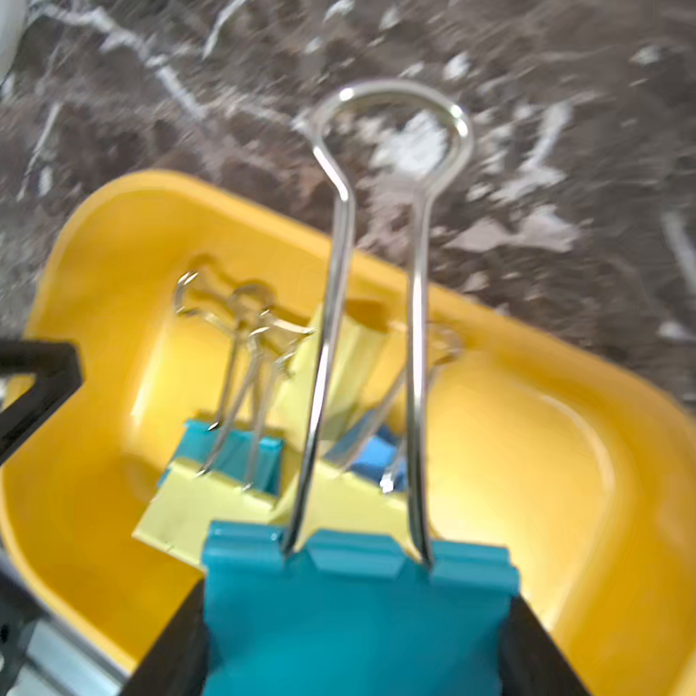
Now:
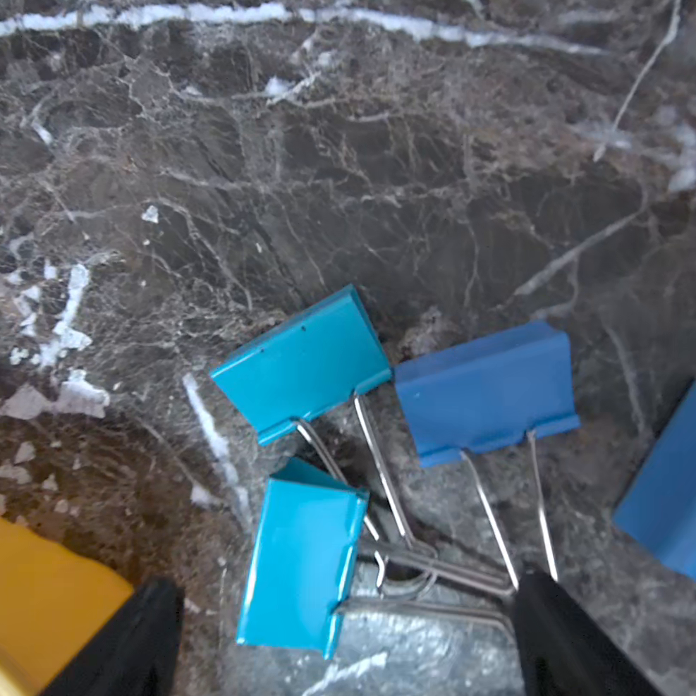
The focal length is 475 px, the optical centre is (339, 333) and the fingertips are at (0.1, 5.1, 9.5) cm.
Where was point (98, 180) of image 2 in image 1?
[587, 23]
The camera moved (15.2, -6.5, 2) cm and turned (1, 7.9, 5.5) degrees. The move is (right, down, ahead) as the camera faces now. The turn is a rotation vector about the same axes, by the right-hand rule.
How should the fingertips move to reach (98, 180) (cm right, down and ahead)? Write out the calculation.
In image 1: (587, 23)
Lens distortion: small
Without the rotation = (587, 23) rotated by (-1, -7.9, -5.5) degrees = (479, 33)
Disparity in x = 479 - 98 = 381 px
Pixels from centre = 479 - 339 = 140 px
Depth = (focal length · move right - pixels from centre · move ahead) / disparity = (475 · 15.2 - 140 · 2) / 381 = (7220 - 280) / 381 = 6940 / 381 = 18.2 cm
Right of the camera ≈ -9.2 cm
Down from the camera ≈ -5.5 cm
From the fingertips = (right, down, depth) - fingertips = (-9.2, -5.5, 18.2) - (0.1, 5.1, 9.5) = (-9.3, -10.6, 8.7) cm
Between the fingers? no
